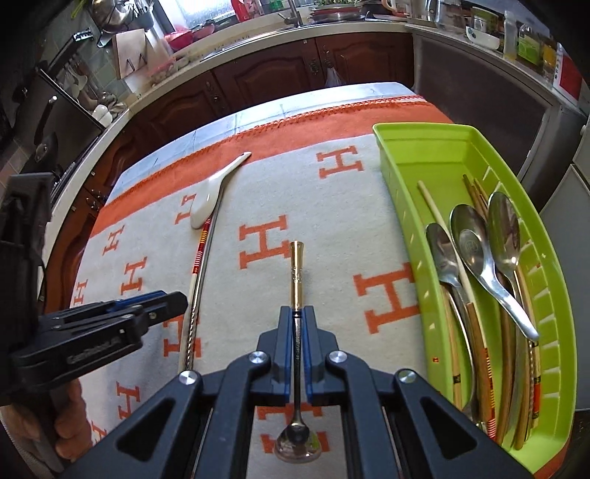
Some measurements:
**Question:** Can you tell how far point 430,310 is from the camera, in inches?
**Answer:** Roughly 4.3 inches.

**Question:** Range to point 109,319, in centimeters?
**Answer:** Roughly 8.8 centimeters.

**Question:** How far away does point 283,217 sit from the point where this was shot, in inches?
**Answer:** Roughly 7.9 inches.

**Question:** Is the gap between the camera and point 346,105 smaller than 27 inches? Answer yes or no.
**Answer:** Yes.

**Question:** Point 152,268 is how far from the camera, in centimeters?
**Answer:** Roughly 21.5 centimeters.

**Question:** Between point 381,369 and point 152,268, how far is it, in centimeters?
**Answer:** Roughly 24.2 centimeters.

